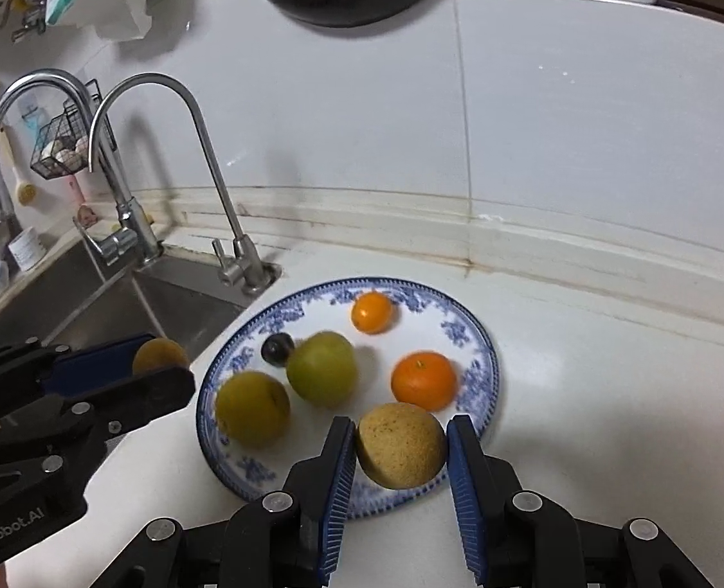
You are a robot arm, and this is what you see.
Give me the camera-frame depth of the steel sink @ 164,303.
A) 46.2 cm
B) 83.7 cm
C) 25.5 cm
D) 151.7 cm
A) 46.2 cm
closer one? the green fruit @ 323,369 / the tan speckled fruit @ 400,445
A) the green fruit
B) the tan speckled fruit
B) the tan speckled fruit
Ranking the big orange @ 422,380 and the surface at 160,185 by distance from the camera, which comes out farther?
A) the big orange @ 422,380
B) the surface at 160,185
B) the surface at 160,185
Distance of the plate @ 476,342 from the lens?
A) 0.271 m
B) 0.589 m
A) 0.271 m
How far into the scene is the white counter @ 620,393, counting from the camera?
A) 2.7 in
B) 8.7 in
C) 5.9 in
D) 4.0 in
B) 8.7 in
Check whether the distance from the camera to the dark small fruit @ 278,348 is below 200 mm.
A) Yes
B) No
B) No
